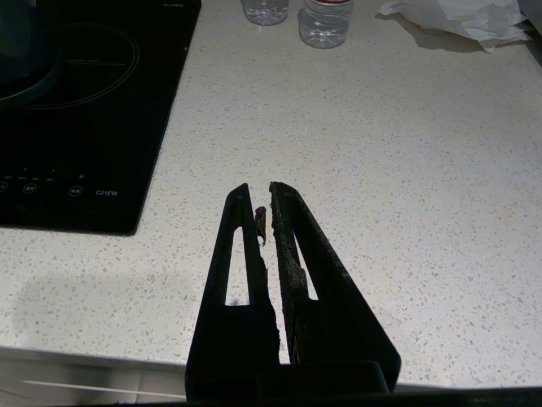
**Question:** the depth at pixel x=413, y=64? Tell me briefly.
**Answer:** The camera is 465 millimetres from pixel x=413, y=64.

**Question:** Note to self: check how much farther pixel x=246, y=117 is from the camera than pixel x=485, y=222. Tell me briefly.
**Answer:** Roughly 60 millimetres farther from the camera.

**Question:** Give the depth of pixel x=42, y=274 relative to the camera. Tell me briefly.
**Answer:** It's roughly 285 millimetres from the lens.

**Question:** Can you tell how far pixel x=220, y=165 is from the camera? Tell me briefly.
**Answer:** The camera is 361 millimetres from pixel x=220, y=165.

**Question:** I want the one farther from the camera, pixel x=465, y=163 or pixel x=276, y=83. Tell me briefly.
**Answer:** It would be pixel x=276, y=83.

